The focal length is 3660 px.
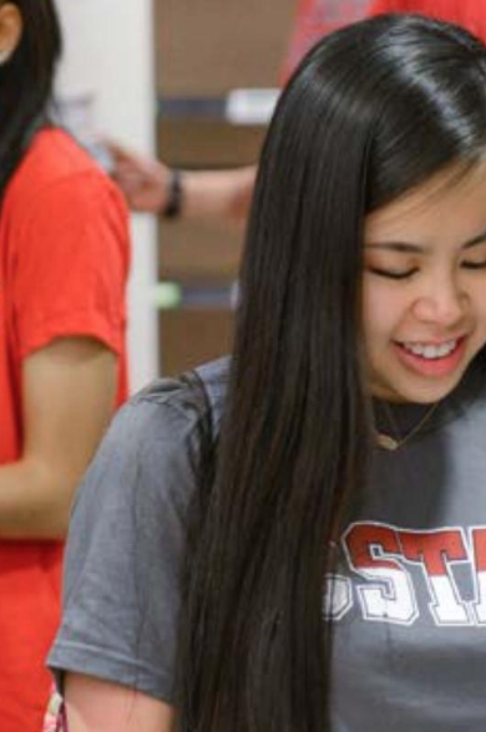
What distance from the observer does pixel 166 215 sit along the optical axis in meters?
6.45

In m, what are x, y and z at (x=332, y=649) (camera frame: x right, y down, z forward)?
(0.06, 0.18, 2.34)

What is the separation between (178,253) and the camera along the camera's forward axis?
29.3ft

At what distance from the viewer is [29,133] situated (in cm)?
386

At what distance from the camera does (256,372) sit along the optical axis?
2.40 metres

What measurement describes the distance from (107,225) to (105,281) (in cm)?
9

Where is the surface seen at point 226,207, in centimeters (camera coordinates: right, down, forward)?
(-3, -28, 657)

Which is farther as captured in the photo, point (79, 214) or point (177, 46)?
point (177, 46)

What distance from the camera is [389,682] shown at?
2.34 m

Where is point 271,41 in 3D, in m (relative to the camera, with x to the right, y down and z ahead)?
(0.07, -0.78, 8.81)

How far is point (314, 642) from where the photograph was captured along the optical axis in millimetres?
2324

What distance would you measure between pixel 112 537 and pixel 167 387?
130 millimetres

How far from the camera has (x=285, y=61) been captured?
8310mm

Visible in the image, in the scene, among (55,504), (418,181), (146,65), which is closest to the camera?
(418,181)

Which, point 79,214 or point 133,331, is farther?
point 133,331

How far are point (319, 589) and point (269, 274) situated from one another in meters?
0.21

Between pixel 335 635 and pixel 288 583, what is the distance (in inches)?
1.8

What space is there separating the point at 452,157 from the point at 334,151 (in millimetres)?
78

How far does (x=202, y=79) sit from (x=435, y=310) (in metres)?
6.53

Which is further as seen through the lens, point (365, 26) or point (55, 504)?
point (55, 504)

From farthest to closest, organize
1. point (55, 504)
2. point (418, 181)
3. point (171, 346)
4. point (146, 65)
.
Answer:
point (171, 346) → point (146, 65) → point (55, 504) → point (418, 181)

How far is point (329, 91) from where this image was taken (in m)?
2.38

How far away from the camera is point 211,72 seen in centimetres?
886
